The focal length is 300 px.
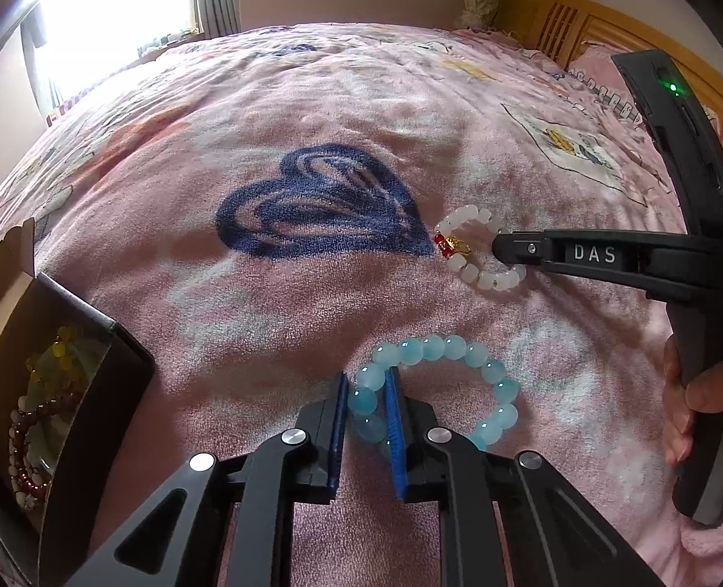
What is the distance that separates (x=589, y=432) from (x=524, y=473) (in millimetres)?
90

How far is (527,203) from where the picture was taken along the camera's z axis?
0.195 m

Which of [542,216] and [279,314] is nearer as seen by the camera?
[279,314]

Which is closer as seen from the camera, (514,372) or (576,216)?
(514,372)

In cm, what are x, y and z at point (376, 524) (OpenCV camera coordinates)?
(0.6, 8.4, 8.5)

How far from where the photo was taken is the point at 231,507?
5.9 centimetres

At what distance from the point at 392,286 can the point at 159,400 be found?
0.125 metres

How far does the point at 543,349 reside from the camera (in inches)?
5.32

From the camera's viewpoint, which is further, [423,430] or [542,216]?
[542,216]

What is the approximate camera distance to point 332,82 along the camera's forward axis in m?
0.306

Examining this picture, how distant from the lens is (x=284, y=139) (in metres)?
0.207

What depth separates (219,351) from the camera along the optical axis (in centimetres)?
11.9

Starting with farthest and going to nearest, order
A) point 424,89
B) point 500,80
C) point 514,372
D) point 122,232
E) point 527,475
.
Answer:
point 500,80 → point 424,89 → point 122,232 → point 514,372 → point 527,475

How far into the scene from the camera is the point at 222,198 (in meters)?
0.166

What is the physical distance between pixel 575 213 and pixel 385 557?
0.262m

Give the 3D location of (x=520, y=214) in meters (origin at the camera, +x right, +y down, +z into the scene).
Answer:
(0.116, -0.059, 0.190)

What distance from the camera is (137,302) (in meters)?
0.129

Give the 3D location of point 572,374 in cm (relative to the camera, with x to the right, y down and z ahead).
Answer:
(11.3, 4.2, 12.6)

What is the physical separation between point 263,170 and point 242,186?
0.067ft

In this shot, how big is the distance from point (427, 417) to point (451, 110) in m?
0.300

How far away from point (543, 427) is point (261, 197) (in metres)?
0.198

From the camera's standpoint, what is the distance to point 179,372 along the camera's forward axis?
0.112 m

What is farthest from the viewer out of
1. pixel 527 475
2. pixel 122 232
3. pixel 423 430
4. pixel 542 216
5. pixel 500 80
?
pixel 500 80
